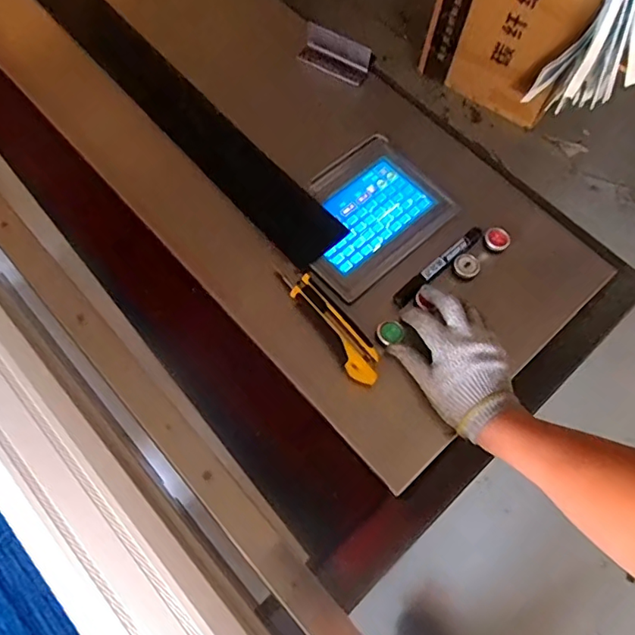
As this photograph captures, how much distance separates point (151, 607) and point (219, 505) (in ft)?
0.257

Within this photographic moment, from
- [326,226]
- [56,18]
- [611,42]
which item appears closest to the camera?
[326,226]

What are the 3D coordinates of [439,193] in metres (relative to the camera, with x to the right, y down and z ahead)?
(0.146, -0.149, 0.637)

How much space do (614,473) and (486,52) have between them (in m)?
1.408

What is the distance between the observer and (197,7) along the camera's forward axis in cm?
81.4

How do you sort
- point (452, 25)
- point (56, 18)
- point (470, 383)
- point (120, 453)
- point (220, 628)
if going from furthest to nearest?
1. point (452, 25)
2. point (56, 18)
3. point (470, 383)
4. point (120, 453)
5. point (220, 628)

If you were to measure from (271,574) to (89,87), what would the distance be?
607 mm

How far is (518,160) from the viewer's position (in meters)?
1.645

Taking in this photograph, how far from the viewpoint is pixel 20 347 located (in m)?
0.420

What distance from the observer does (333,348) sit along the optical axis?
1.838 ft

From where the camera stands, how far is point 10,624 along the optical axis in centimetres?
45.1

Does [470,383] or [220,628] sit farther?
[470,383]

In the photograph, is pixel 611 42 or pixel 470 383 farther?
pixel 611 42

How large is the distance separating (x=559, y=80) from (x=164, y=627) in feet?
5.051

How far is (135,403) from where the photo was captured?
0.427m

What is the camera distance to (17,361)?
0.415 metres

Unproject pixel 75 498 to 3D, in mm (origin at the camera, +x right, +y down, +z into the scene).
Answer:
(-172, 128, 374)

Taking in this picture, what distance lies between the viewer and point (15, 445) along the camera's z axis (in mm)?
388

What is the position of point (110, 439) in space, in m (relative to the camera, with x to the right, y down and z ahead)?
(-0.164, 0.096, 0.419)

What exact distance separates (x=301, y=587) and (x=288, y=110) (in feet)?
2.175

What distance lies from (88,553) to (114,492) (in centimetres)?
4.1

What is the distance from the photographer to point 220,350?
56.7 centimetres

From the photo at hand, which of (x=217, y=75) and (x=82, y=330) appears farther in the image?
(x=217, y=75)
